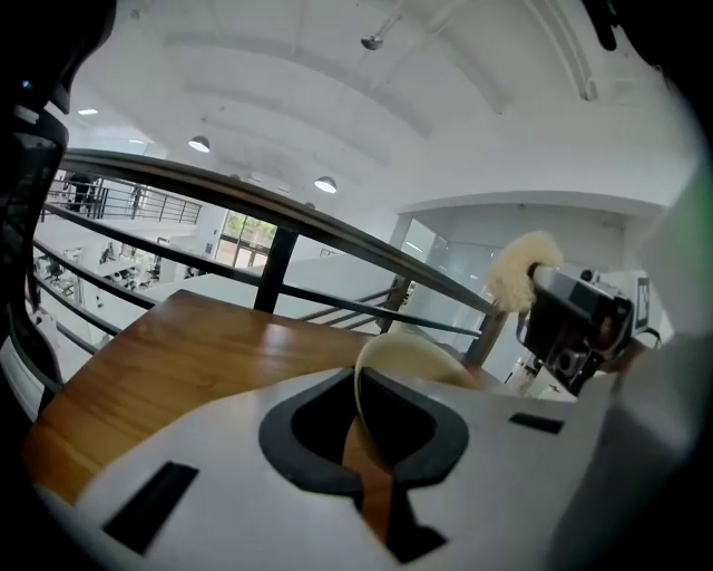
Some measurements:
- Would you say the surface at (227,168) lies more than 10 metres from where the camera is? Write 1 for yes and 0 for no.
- 0
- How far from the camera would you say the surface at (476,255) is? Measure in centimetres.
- It's roughly 340.0 centimetres from the lens.
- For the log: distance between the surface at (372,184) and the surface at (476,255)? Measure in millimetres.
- About 3440 millimetres, straight-line.
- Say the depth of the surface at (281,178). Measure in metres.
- 5.363 metres, roughly.
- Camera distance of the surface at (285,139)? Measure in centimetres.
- 362.7 centimetres.
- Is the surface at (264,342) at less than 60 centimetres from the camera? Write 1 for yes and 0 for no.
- 1
